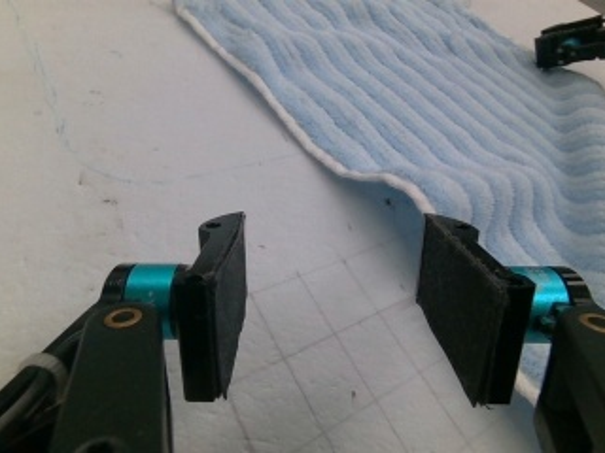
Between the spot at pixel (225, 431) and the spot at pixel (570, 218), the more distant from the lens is the spot at pixel (570, 218).
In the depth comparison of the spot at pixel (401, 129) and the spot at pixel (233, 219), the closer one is the spot at pixel (233, 219).
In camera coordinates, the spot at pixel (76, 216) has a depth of 139 millimetres.
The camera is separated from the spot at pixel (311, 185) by 179 millimetres.
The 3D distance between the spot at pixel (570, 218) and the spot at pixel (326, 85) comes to 146 millimetres.
